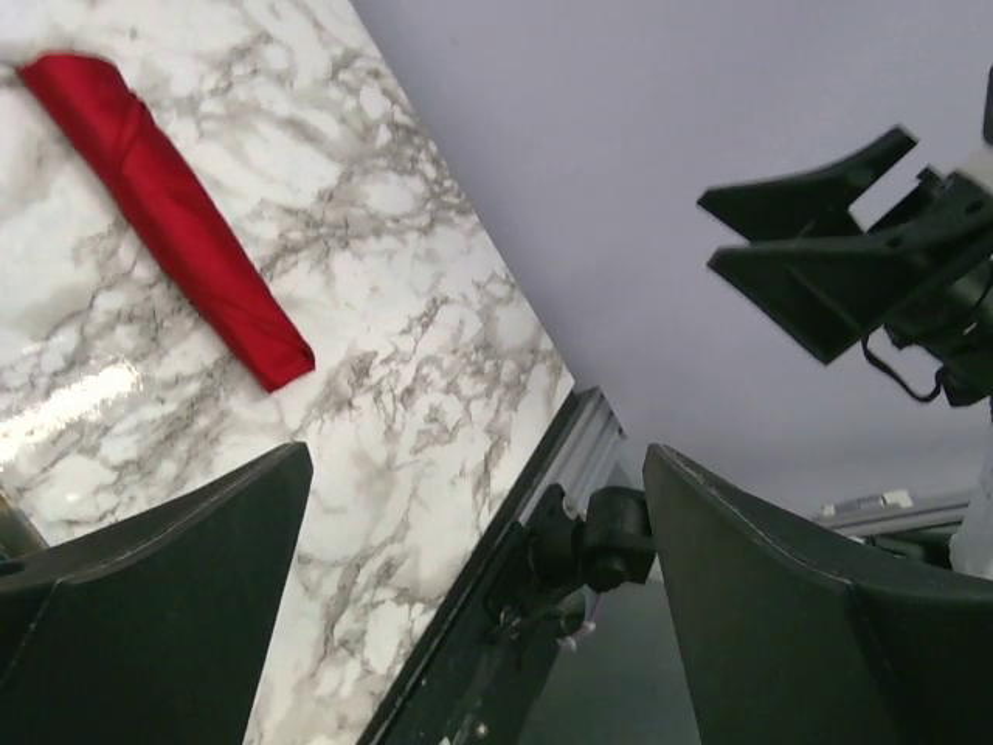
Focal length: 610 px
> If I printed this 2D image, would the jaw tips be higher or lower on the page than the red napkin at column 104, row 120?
The jaw tips are lower in the 2D image.
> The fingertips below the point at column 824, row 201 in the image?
Yep.
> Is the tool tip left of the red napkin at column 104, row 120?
Nope
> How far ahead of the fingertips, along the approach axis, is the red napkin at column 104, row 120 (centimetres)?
To be level with the red napkin at column 104, row 120, the gripper must still advance 30.8 cm.
